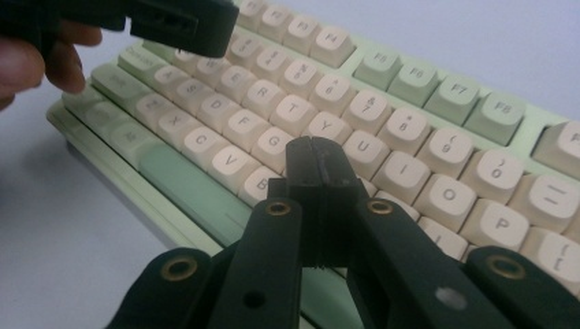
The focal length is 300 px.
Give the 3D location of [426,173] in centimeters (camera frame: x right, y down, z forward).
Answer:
(5.4, 0.4, 11.7)

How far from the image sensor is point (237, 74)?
0.155 m

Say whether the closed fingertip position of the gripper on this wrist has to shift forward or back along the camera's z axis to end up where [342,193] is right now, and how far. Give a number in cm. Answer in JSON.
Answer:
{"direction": "back", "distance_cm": 4.4}

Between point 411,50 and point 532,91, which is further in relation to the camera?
point 411,50

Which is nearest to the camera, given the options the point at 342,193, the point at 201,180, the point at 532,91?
the point at 342,193

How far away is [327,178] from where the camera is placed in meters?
0.069

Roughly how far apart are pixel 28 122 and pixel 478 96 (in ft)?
0.841

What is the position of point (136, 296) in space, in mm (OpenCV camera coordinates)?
(-24, 21, 46)

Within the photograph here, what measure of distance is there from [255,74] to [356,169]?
2.99 inches

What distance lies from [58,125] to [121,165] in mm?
54

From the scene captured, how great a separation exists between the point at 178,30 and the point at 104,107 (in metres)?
0.068

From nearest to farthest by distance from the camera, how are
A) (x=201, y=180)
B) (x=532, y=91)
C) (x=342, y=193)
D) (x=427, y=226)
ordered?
(x=342, y=193), (x=427, y=226), (x=201, y=180), (x=532, y=91)

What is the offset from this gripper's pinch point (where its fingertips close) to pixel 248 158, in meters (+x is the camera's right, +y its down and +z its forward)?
(-0.027, -0.009, 0.017)

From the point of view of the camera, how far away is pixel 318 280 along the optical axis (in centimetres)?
10.4

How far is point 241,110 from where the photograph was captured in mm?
143

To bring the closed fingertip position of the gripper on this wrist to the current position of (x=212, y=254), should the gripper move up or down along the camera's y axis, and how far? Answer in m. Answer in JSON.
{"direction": "down", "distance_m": 0.028}

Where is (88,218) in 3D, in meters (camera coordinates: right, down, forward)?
(-0.103, 0.028, 0.151)

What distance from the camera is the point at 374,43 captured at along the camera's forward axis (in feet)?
0.523

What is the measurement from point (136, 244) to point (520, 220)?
6.35 inches

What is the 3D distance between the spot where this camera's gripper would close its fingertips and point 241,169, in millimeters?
32

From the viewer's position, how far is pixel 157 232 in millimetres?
145

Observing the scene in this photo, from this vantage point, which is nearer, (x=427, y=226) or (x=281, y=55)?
(x=427, y=226)

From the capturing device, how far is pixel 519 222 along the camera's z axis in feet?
0.341

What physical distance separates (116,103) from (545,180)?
19.7 cm

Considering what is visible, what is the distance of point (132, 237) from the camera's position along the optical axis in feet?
0.473

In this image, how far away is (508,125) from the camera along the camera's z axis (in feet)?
0.391
